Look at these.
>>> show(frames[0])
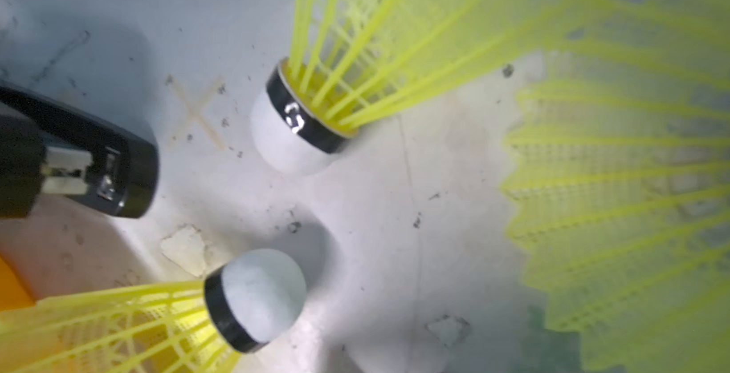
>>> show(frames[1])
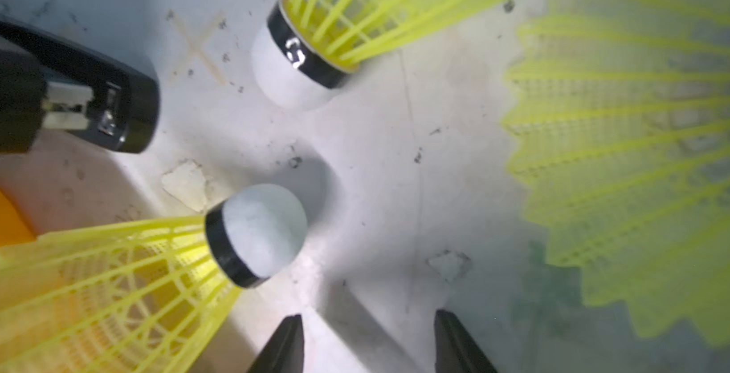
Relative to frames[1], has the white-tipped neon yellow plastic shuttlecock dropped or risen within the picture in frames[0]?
dropped

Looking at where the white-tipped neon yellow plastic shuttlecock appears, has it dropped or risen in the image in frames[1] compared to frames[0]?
risen

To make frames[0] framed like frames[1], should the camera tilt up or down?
down

